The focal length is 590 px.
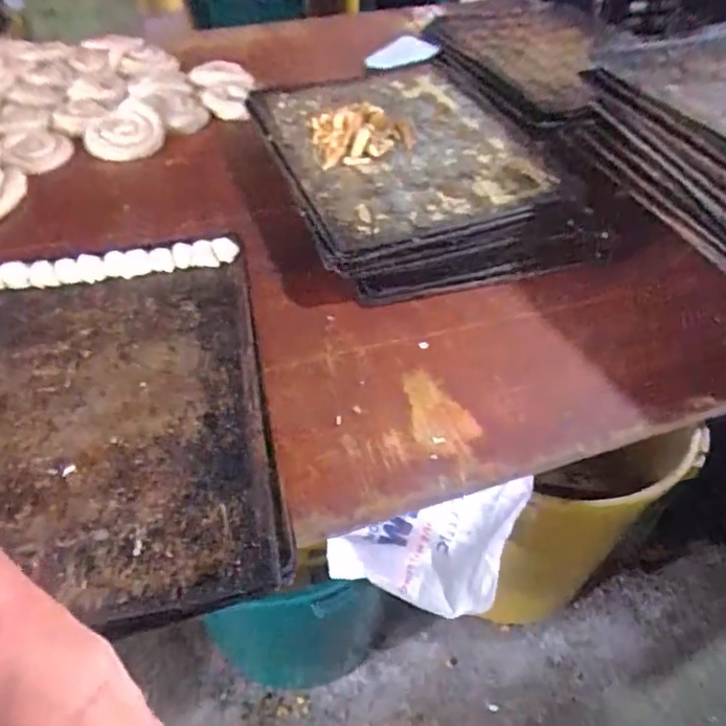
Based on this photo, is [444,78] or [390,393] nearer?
[390,393]

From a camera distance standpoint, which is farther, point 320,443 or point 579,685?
point 579,685

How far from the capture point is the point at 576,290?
2.311 feet

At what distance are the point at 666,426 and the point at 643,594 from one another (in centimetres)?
83.1

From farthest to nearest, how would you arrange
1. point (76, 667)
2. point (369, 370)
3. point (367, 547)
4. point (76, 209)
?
point (76, 209) → point (367, 547) → point (369, 370) → point (76, 667)

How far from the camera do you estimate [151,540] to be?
46.1 centimetres

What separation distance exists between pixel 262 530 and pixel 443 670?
34.30 inches

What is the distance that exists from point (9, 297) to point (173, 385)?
235 mm

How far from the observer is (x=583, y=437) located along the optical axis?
0.562 meters

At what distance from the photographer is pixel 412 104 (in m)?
0.958

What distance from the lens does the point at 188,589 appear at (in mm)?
428

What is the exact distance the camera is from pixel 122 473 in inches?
19.86

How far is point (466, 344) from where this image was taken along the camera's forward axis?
64.0 centimetres

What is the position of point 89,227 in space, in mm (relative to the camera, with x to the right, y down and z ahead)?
(-446, -221, 969)

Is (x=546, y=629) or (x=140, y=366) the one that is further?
(x=546, y=629)

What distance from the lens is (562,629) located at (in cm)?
120.0

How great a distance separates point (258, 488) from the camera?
19.15 inches

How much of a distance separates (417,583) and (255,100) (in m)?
0.781

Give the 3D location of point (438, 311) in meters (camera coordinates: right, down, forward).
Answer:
(0.085, -0.058, 0.668)

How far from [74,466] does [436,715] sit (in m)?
0.898

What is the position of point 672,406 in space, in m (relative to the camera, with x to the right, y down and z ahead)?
(0.322, 0.045, 0.619)

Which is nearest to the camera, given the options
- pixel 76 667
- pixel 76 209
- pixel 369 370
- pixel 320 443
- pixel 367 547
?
pixel 76 667

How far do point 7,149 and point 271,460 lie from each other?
2.500 feet
